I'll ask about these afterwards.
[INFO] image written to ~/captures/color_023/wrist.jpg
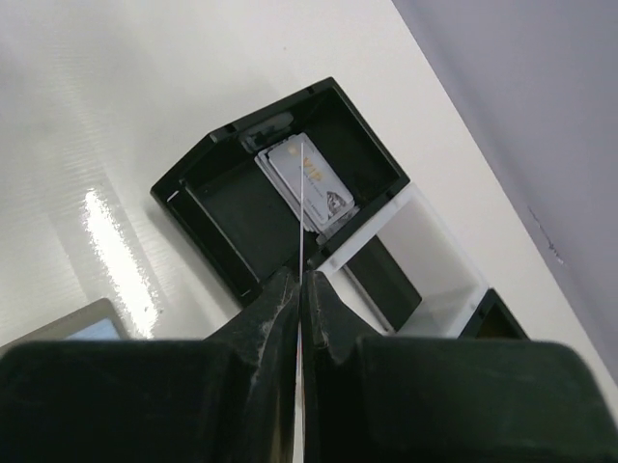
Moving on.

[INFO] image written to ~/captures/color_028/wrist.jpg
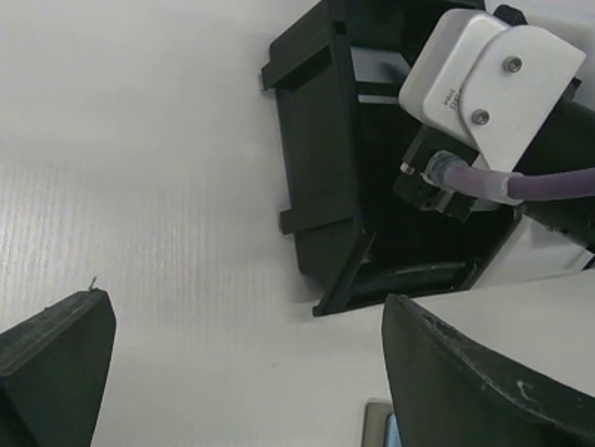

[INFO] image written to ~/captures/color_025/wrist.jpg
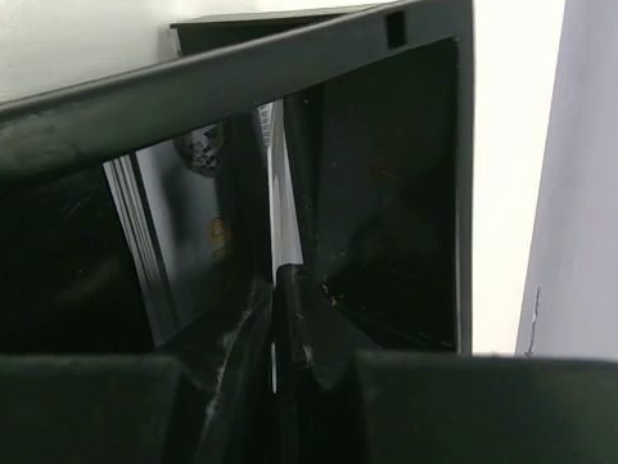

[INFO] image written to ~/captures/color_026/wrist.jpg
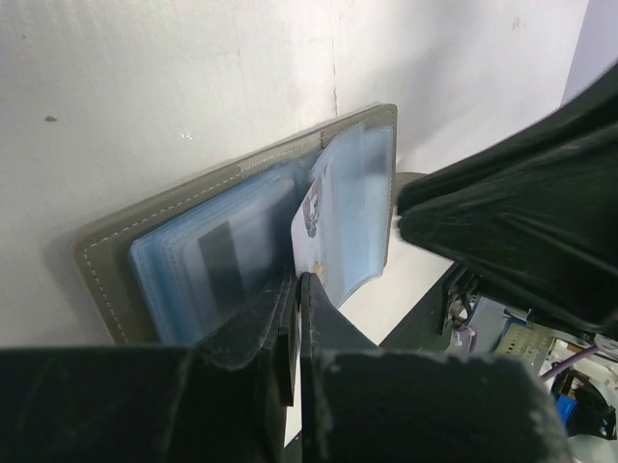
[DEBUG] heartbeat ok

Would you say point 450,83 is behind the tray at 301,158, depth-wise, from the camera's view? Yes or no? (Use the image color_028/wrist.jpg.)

No

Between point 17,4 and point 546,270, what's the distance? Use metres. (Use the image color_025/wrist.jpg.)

I get 0.456 metres.

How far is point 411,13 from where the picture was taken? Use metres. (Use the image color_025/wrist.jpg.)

Looks like 0.103 metres.

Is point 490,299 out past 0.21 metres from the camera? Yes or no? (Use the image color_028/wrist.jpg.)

Yes

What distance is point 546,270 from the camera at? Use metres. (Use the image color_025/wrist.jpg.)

Close to 0.461 metres.

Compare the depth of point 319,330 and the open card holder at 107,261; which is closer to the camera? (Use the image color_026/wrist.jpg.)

I'd say point 319,330.

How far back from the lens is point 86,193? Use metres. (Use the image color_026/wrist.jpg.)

Point 86,193 sits about 0.099 metres away.

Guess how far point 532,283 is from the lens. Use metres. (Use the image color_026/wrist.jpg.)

Somewhere near 0.142 metres.

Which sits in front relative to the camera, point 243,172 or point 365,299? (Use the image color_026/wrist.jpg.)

Point 243,172.

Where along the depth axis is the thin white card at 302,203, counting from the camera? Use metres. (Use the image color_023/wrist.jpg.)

0.357 metres or so.

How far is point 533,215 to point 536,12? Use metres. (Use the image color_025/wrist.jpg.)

Best guess: 0.165 metres.

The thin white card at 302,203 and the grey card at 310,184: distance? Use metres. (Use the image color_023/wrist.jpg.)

It comes to 0.026 metres.

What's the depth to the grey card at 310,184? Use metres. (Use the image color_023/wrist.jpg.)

I'd estimate 0.370 metres.

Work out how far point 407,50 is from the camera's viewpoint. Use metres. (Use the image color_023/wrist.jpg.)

Looks like 0.543 metres.

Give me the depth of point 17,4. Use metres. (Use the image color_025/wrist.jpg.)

It's roughly 0.118 metres from the lens.

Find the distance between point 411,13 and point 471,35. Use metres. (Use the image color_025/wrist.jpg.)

I get 0.030 metres.

